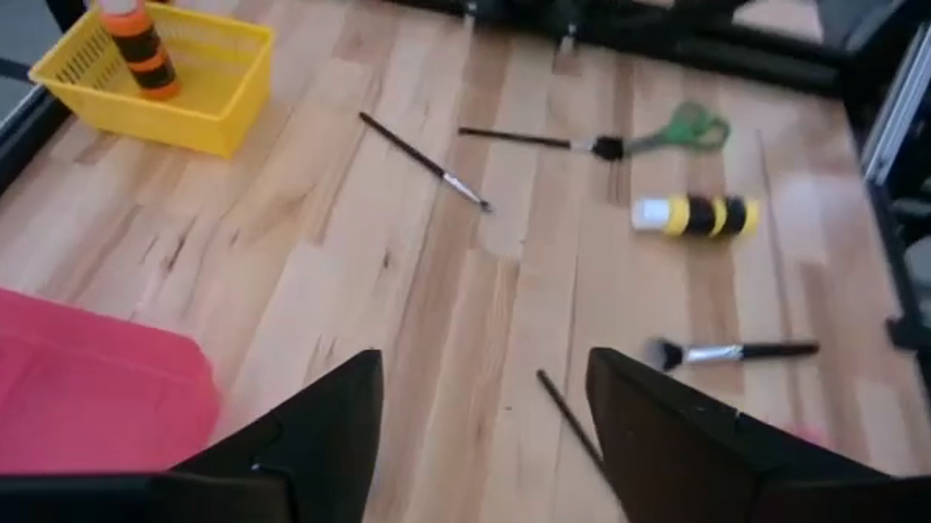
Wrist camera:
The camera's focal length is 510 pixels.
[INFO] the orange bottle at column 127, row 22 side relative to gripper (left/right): Left
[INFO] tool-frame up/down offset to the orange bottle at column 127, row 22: 0.11 m up
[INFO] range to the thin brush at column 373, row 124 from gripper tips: 0.39 m
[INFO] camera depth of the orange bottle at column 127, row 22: 0.38 m
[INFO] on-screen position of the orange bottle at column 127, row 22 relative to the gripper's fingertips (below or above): Above
